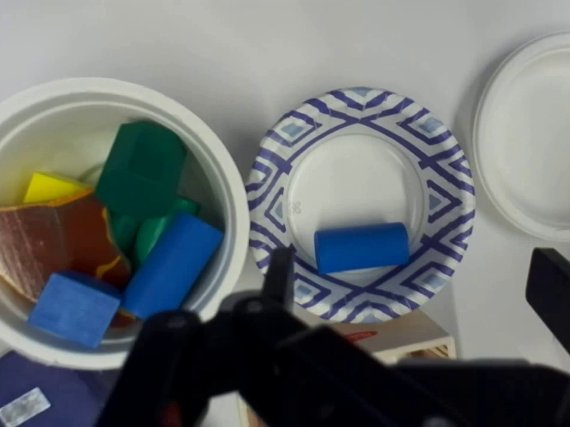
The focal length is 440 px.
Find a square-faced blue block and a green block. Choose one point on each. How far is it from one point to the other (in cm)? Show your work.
Square-faced blue block: at (72, 313), depth ≈ 23.1 cm
Green block: at (136, 188), depth ≈ 23.7 cm
Gap across the image ≈ 7.3 cm
Depth gap = 23.7 − 23.1 = 0.6 cm
Total distance = √(gap across the image² + depth gap²) = √(7.3² + 0.6²) = 7.3 cm
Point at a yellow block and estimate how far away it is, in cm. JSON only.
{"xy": [51, 185], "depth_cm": 24.6}
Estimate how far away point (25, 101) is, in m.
0.23
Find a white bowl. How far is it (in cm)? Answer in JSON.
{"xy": [48, 129], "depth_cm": 24.9}
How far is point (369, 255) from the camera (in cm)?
29.9
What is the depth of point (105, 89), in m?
0.23
